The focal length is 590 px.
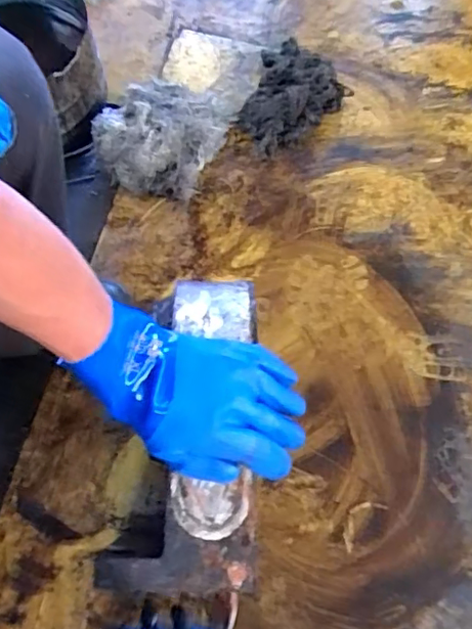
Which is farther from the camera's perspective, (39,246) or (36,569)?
(36,569)

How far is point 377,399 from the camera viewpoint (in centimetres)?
79.6

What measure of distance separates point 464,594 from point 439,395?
0.236m

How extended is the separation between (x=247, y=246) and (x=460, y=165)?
0.353 meters

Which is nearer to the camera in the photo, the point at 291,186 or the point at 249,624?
the point at 249,624

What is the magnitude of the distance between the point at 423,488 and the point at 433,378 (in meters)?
0.142

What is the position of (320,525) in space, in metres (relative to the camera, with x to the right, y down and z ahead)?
(0.103, 0.257, 0.734)

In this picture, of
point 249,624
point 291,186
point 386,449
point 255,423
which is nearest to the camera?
point 255,423

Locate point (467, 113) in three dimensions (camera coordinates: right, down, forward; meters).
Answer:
(0.360, -0.315, 0.937)

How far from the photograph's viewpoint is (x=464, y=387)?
2.624 feet

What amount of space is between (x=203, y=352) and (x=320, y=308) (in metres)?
0.344

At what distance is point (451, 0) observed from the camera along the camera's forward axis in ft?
3.218

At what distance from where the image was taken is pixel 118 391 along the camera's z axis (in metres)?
0.496

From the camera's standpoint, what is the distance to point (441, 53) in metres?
0.974

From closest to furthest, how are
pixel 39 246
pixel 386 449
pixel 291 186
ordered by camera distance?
1. pixel 39 246
2. pixel 386 449
3. pixel 291 186

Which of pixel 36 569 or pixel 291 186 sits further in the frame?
pixel 291 186

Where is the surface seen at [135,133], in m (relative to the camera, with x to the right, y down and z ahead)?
(-0.142, -0.256, 0.825)

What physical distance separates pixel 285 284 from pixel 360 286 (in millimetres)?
106

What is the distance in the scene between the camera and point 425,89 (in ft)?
3.147

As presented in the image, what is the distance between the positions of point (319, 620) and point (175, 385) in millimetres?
387

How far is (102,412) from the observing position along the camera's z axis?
2.543ft

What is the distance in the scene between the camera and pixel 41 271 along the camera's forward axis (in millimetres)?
370

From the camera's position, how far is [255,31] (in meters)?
0.979
